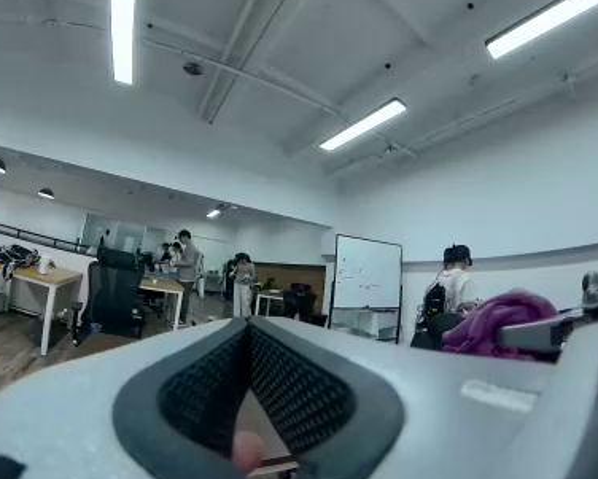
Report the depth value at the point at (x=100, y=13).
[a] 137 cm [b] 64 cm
[a] 137 cm
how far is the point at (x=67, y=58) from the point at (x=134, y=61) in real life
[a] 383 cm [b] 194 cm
[b] 194 cm
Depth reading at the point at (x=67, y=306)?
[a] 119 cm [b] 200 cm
[b] 200 cm
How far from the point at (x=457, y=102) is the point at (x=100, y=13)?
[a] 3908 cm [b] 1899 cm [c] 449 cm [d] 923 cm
[c] 449 cm
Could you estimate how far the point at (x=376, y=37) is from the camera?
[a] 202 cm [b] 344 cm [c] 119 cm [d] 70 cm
[a] 202 cm
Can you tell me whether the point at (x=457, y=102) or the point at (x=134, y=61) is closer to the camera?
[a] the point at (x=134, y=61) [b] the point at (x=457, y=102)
[a] the point at (x=134, y=61)
